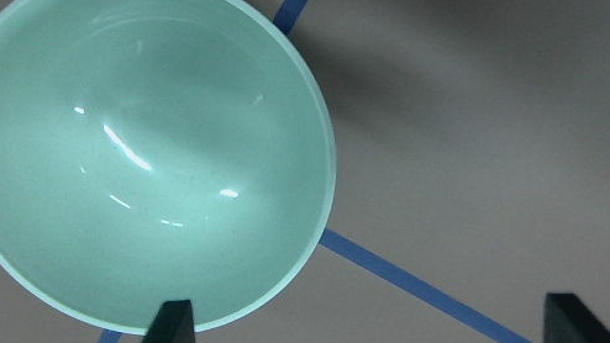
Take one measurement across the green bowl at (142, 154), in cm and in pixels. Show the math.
True span ≈ 14.0 cm
Edge pixels: (3, 11), (281, 288)
Apparent span = sqrt((281 - 3)^2 + (288 - 11)^2) = 392 px
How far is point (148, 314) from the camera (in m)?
0.232
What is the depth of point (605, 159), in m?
0.270
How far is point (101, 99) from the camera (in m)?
0.259
